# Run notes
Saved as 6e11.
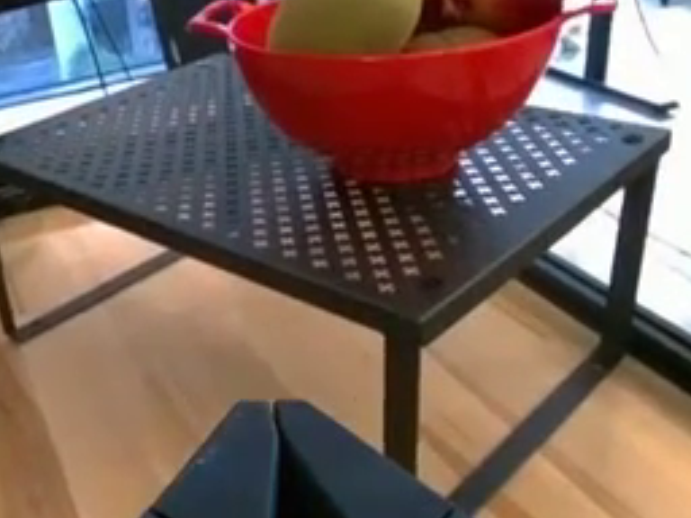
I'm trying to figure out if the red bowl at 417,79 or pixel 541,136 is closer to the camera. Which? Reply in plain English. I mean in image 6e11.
The red bowl at 417,79 is in front.
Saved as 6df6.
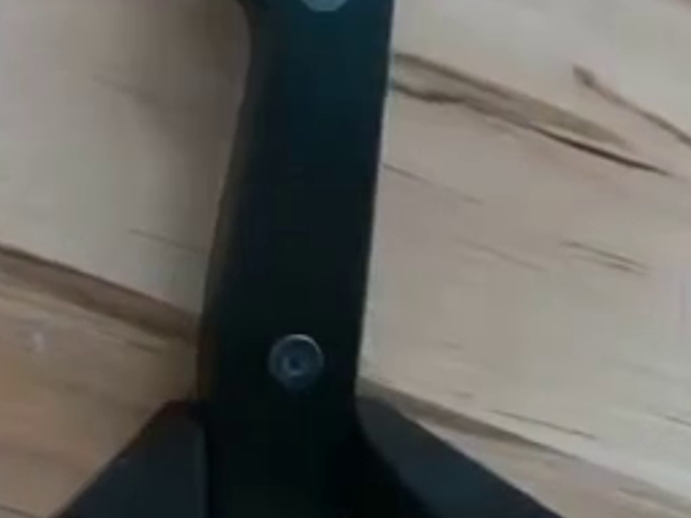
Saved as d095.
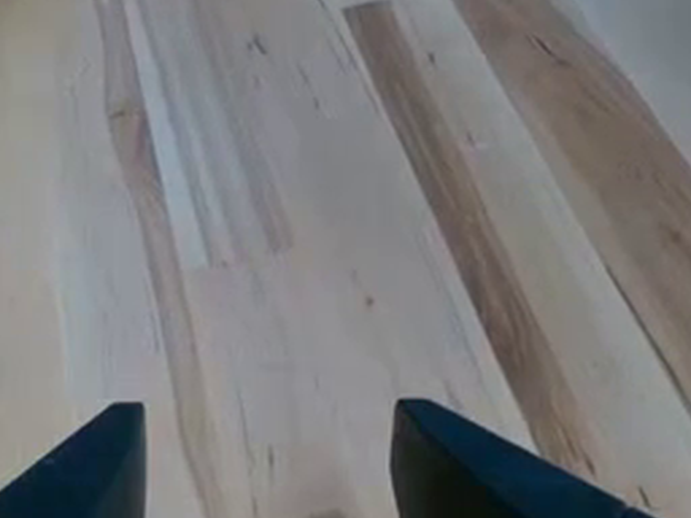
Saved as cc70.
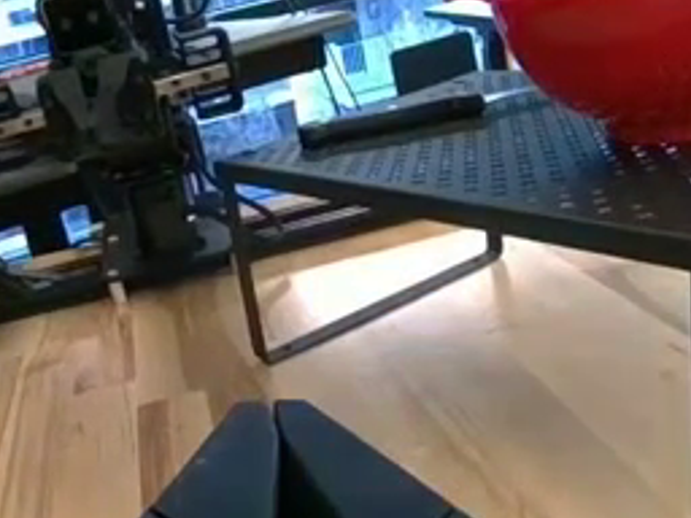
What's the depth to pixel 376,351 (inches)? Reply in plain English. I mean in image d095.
Around 10.9 inches.
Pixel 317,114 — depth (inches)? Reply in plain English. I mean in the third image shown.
13.3 inches from the camera.
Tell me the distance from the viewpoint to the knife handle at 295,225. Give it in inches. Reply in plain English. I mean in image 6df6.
Around 3.5 inches.
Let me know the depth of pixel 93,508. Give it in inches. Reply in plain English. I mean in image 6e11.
Depth: 16.7 inches.
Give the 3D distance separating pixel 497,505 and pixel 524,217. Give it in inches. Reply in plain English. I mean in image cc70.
They're about 5.5 inches apart.
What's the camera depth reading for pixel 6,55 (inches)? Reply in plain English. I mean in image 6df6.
Roughly 3.5 inches from the viewpoint.
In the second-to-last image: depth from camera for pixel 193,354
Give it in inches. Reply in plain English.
Its depth is about 10.9 inches.
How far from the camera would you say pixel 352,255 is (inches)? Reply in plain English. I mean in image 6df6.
It's about 3.6 inches away.
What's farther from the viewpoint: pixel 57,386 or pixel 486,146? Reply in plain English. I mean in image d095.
Pixel 486,146, it's more distant.
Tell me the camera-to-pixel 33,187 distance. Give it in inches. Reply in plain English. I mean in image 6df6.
3.6 inches from the camera.
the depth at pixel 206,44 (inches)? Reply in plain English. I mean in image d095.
It's about 14.4 inches away.
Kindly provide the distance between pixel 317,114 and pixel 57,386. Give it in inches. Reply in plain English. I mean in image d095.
Estimated: 5.6 inches.
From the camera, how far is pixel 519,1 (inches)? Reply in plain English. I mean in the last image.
Its depth is about 14.7 inches.
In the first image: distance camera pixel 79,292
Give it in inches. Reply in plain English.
24.1 inches from the camera.
